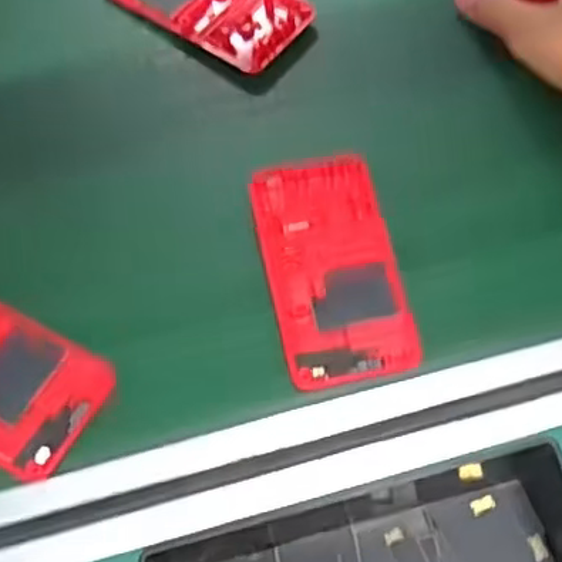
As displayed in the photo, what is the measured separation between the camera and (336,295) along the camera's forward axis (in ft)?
1.290

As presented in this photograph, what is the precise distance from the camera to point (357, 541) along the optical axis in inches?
13.15

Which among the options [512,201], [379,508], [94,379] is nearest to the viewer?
[379,508]

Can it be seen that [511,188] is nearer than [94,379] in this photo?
No

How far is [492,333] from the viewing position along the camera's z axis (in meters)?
0.462

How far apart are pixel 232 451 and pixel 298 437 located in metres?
0.030

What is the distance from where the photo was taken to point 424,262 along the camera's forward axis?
0.472 m

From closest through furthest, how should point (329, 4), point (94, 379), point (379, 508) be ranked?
point (379, 508) < point (94, 379) < point (329, 4)

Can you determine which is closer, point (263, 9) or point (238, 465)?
point (238, 465)

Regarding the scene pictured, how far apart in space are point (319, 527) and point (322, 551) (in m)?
0.010

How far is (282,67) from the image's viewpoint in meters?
0.480

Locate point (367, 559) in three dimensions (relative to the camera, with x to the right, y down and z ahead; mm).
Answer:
(35, 112, 331)

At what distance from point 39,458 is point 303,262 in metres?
0.149

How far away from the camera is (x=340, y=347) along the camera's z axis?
0.384m

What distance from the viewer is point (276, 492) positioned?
0.359 metres

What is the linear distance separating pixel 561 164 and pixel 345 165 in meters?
0.123

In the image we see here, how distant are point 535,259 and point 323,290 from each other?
0.454ft

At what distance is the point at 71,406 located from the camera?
0.381 metres

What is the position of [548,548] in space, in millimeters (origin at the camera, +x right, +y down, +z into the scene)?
(109, 109, 330)

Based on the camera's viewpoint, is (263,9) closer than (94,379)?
No

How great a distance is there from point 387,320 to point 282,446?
77mm

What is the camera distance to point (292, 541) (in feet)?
1.102

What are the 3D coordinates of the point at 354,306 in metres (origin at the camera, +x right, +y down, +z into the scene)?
(0.035, 0.012, 0.391)
